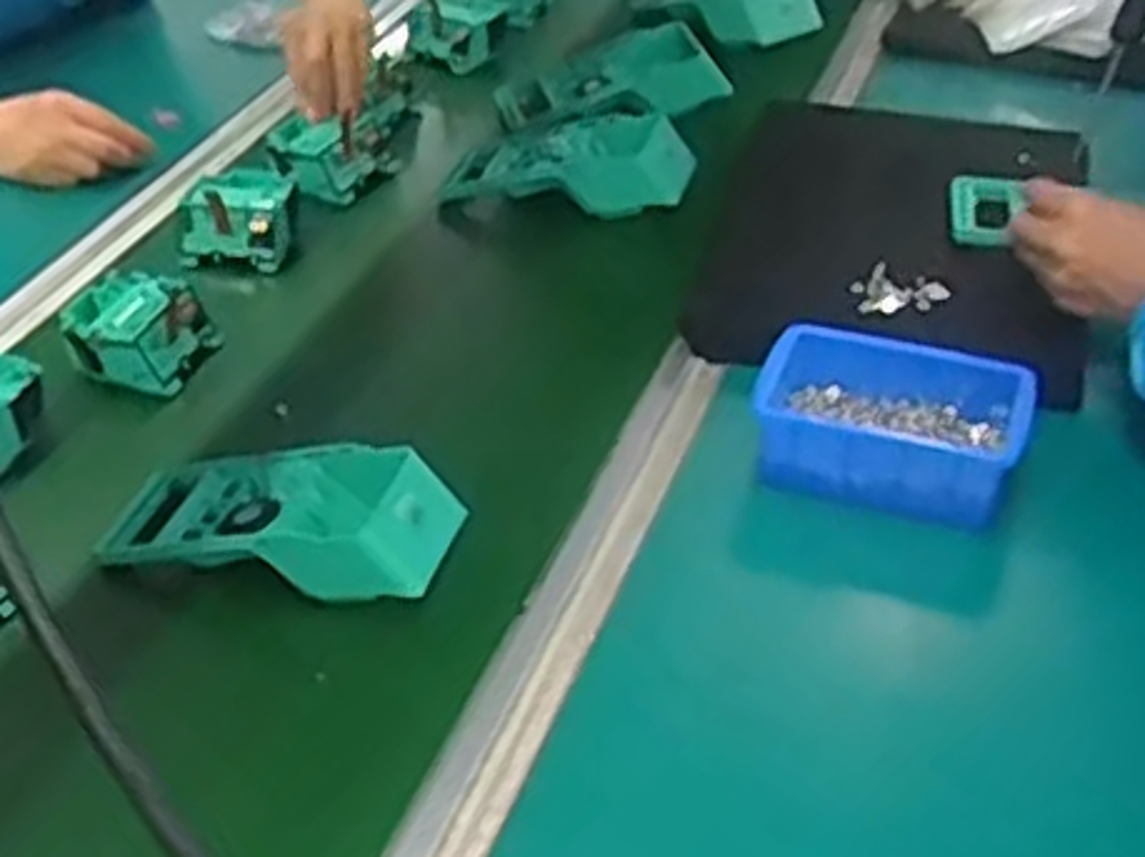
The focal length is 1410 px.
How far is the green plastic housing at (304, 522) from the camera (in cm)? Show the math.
Edge pixels: (117, 524), (465, 522)
Real size ≈ 18.6 cm
Apparent size = √((465 − 117)² + (524 − 522)²) = 348 px
Distance = focal length × real size ÷ apparent size = 1410 × 18.6 ÷ 348 = 75.4 cm
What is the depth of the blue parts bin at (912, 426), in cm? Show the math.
Edge pixels: (752, 391), (1024, 453)
Real size ≈ 16.2 cm
Apparent size = √((1024 − 752)² + (453 − 391)²) = 279 px
Distance = focal length × real size ÷ apparent size = 1410 × 16.2 ÷ 279 = 81.9 cm
